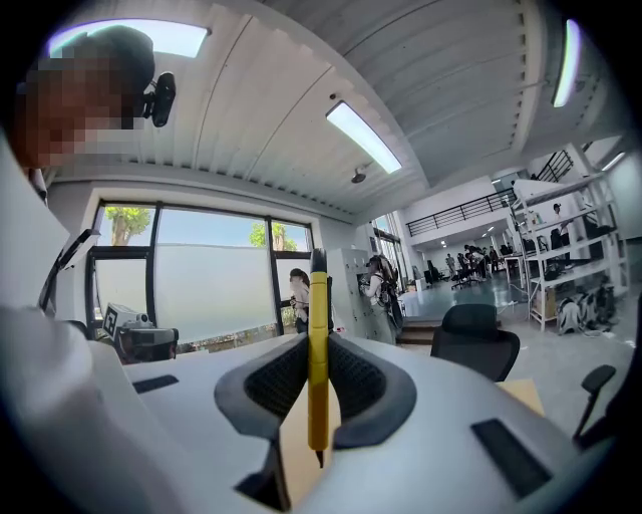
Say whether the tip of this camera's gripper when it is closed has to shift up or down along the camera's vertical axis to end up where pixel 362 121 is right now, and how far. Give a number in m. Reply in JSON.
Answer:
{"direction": "up", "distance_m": 1.215}

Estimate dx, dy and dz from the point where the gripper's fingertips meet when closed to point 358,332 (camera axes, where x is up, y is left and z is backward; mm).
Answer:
(-1181, -654, -2251)

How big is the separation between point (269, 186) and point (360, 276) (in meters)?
2.21

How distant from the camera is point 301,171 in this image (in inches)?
79.01

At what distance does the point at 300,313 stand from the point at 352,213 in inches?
107.89

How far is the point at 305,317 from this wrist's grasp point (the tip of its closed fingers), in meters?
1.95

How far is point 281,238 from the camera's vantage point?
271.3cm

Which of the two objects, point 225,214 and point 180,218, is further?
point 225,214

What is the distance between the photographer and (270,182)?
212.0 centimetres

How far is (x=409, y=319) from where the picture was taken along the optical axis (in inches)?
109.04

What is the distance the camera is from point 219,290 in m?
1.86

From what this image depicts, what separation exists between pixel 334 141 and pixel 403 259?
463.2 cm

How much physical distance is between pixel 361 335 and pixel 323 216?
7.851ft

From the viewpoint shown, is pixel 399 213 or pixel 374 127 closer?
pixel 374 127

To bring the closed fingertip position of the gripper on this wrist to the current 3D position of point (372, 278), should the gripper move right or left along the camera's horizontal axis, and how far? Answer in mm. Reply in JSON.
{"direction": "right", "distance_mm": 817}

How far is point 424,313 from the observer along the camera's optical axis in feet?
9.24

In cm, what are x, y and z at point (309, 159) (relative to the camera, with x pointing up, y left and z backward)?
(132.4, 13.8, -180.3)

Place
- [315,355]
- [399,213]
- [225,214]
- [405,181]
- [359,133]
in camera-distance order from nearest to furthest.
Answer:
1. [315,355]
2. [359,133]
3. [225,214]
4. [405,181]
5. [399,213]

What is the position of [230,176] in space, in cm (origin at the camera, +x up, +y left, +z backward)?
(116.4, 125.8, -180.2)

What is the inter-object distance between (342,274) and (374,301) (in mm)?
677

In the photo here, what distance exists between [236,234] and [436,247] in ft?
19.27

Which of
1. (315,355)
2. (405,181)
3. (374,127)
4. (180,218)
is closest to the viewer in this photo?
(315,355)

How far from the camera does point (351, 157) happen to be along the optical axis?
184.4 centimetres

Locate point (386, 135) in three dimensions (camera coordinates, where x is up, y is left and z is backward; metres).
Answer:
(1.521, -0.819, -1.472)

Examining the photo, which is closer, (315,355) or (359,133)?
(315,355)

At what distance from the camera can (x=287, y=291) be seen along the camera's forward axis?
8.251 feet

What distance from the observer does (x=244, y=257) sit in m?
2.20
